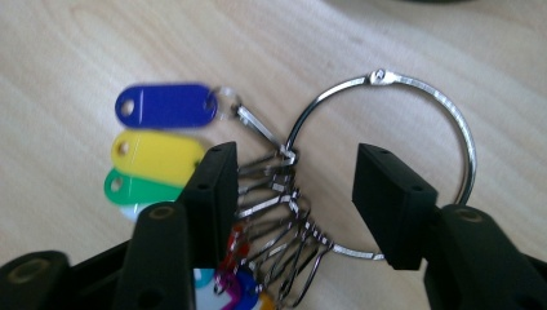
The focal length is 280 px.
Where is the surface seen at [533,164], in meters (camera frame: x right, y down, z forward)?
(0.123, 0.005, 0.132)

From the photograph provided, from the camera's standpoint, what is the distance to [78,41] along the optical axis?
0.429 ft

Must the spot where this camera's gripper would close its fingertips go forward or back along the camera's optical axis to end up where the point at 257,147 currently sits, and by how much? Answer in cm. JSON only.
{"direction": "forward", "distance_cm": 2.1}

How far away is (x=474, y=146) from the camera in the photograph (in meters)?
0.131

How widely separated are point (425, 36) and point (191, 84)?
10.9 cm

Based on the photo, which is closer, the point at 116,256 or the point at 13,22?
the point at 116,256

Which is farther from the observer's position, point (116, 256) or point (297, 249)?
point (297, 249)

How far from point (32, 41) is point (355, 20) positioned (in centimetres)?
15.1

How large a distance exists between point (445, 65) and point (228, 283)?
14.0 cm

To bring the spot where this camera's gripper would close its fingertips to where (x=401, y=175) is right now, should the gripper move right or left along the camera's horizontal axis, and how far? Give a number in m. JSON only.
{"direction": "right", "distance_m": 0.027}

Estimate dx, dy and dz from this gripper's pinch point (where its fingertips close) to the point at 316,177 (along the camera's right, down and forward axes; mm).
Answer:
(12, 4, 21)

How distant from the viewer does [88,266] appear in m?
0.063

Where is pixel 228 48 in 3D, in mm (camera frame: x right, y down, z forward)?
(-20, -49, 130)

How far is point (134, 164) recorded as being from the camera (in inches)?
5.03

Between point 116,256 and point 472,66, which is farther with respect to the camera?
point 472,66

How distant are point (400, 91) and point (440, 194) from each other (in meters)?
0.053

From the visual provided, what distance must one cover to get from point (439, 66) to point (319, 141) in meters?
0.065

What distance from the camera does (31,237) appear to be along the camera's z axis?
0.139 meters

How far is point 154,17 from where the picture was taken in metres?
0.129

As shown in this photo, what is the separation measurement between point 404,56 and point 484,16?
0.040 meters

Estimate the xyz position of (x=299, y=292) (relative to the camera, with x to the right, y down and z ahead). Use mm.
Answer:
(13, 68, 138)

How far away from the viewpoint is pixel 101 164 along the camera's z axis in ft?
0.444

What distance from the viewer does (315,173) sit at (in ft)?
0.439

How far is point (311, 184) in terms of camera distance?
0.440 ft

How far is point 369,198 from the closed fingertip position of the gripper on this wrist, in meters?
0.033
